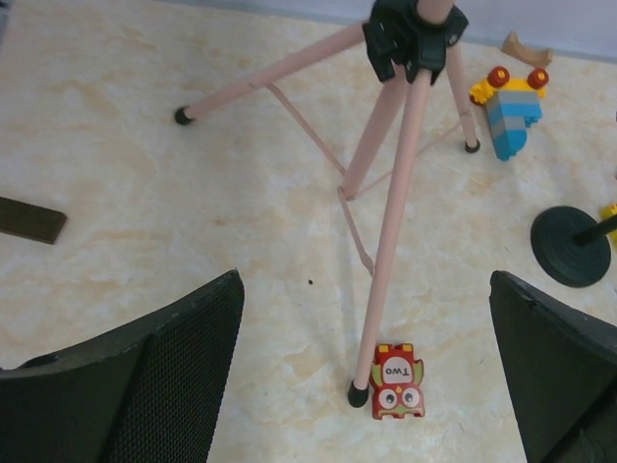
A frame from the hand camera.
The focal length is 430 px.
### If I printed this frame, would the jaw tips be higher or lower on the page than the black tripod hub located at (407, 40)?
lower

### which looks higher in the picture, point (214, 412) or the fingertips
the fingertips

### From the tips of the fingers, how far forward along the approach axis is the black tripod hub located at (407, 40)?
16.3 centimetres

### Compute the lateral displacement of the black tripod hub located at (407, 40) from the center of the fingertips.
right 2.4 centimetres

